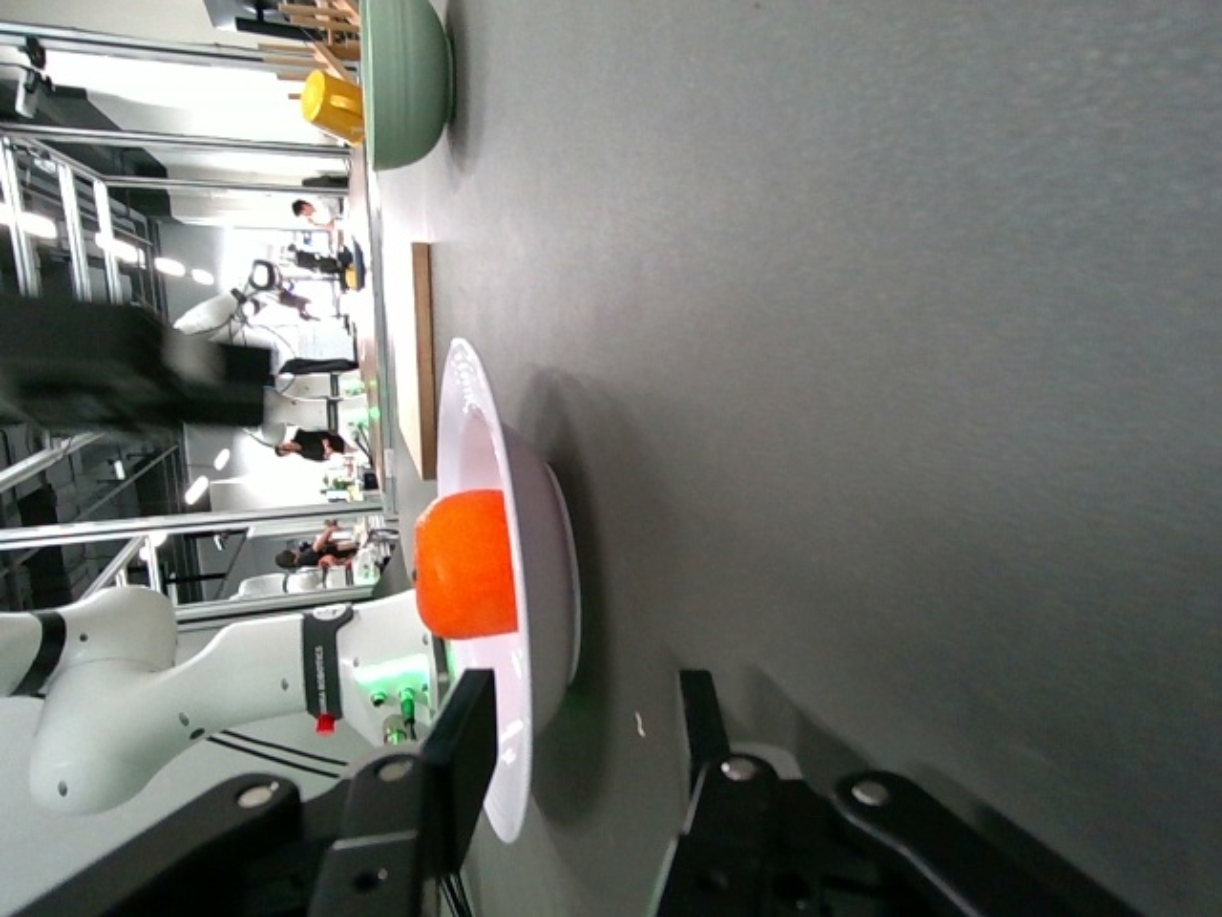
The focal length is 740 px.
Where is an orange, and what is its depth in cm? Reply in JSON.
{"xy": [464, 564], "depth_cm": 30.2}
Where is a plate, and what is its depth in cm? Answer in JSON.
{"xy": [545, 535], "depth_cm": 27.1}
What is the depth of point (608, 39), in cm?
23.0
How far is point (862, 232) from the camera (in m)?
0.126
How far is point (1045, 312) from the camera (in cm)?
9.4
